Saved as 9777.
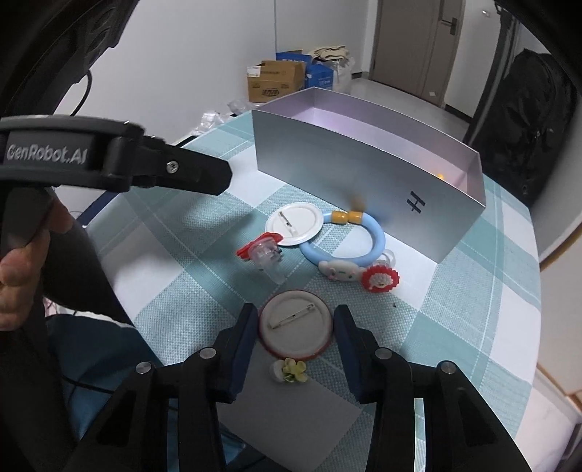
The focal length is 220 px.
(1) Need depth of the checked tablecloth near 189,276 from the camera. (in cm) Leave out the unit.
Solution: 13.7
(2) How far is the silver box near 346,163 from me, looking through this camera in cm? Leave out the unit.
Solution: 13.8
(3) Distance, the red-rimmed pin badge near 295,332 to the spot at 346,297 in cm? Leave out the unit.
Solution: 3.8
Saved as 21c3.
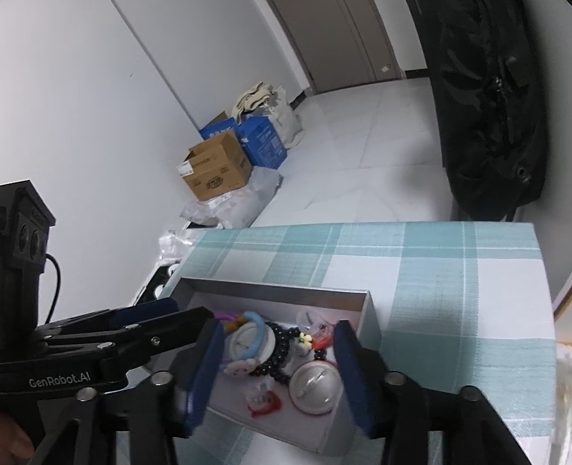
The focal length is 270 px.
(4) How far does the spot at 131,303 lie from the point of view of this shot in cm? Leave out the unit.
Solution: 97.3
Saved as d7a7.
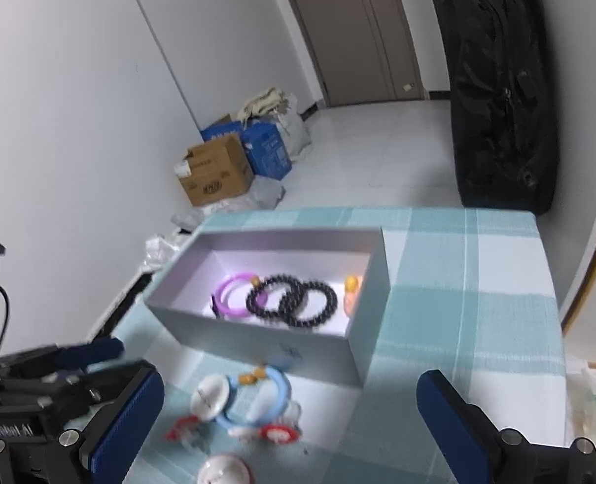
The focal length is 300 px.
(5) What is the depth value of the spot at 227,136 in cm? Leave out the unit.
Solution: 118.0
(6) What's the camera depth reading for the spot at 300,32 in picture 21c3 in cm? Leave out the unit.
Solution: 185.2
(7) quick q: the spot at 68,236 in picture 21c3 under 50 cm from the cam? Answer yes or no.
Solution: no
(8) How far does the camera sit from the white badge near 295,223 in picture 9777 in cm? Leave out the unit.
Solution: 15.4
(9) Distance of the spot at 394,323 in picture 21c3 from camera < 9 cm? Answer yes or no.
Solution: no
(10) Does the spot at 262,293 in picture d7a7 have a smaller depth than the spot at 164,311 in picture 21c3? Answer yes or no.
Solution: no
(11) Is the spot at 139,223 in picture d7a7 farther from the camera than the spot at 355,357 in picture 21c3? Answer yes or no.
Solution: yes
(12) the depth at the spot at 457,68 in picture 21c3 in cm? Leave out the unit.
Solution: 22.2
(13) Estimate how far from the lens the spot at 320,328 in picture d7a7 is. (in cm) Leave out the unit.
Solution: 23.0
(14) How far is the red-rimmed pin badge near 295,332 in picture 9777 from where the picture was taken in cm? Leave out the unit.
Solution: 11.7
